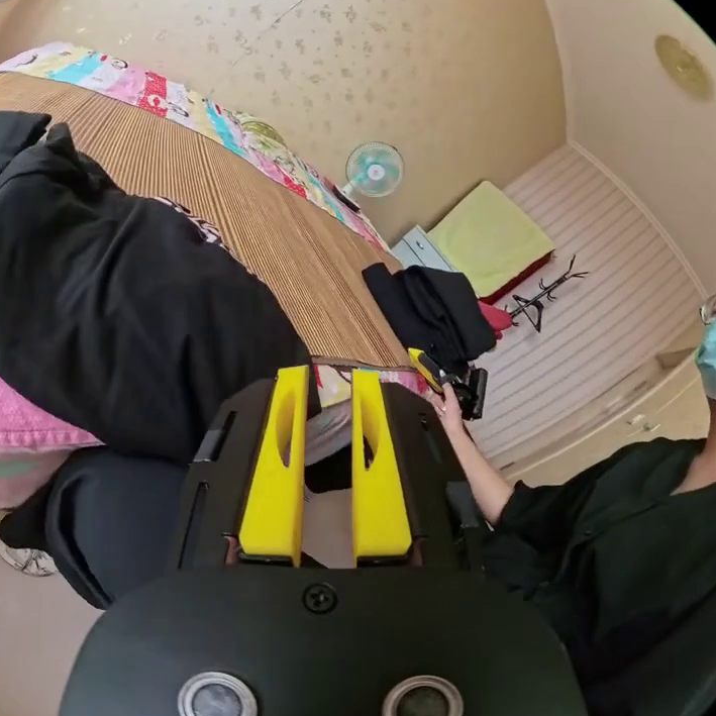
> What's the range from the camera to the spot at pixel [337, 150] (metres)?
2.17
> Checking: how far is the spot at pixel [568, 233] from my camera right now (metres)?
3.03
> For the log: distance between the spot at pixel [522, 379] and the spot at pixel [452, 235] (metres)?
2.03
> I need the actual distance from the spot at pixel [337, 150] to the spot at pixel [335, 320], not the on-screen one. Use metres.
2.26
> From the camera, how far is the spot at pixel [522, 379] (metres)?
3.32
